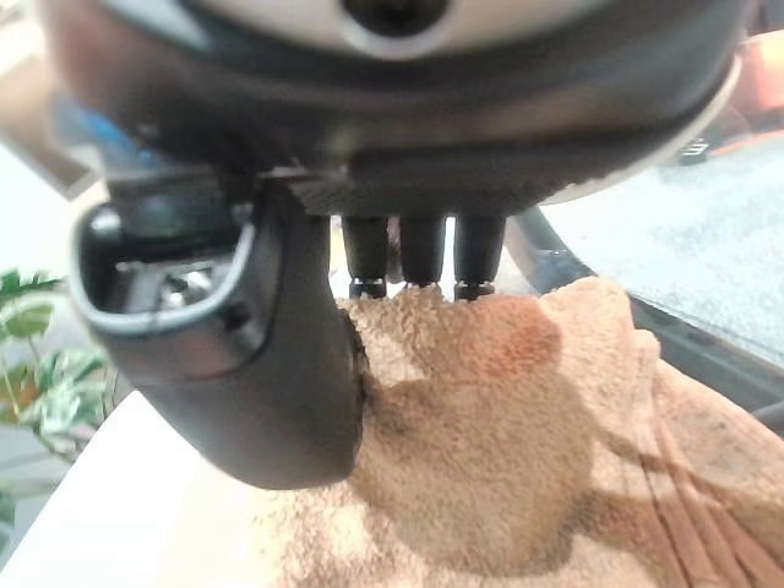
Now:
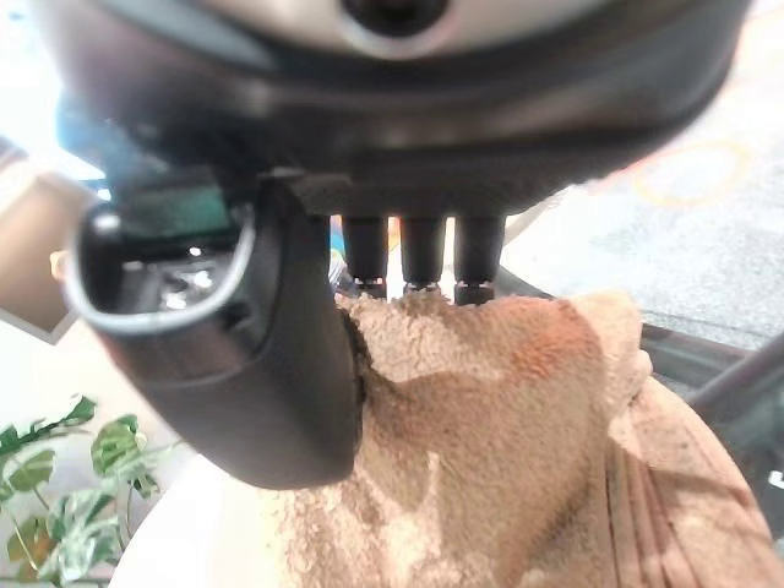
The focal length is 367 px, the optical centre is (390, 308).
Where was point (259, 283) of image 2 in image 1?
on the gripper
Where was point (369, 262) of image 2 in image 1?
on the gripper
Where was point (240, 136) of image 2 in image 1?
on the gripper
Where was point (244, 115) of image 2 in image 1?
on the gripper
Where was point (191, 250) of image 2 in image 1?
moved
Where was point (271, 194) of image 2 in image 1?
on the gripper
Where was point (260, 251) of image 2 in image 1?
on the gripper
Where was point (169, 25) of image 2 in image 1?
on the gripper
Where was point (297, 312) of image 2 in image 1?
on the gripper
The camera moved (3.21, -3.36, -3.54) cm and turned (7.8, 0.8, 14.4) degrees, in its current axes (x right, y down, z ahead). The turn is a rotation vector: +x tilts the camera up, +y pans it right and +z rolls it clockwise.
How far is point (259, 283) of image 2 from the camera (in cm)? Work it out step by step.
Same point in image 1: it moves with the camera, so can't triangulate
Depth by eye ≈ 5.6 cm
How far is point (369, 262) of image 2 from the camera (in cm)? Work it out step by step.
Same point in image 1: it moves with the camera, so can't triangulate
Depth by eye ≈ 11.6 cm
